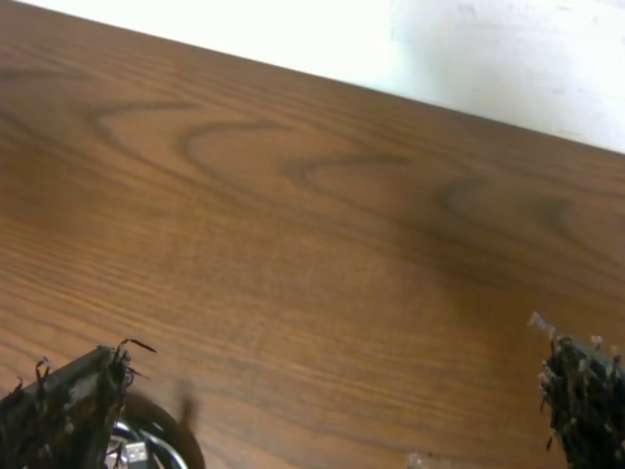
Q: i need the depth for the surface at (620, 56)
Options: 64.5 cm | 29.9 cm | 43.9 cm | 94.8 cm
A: 29.9 cm
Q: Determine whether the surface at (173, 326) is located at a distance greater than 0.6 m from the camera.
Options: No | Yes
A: No
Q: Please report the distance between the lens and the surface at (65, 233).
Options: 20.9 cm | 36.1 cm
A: 36.1 cm
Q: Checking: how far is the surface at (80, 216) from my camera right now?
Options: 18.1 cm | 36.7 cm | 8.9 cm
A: 36.7 cm
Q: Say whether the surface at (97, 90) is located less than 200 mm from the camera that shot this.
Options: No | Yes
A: No
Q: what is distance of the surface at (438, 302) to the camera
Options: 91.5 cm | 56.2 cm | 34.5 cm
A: 34.5 cm
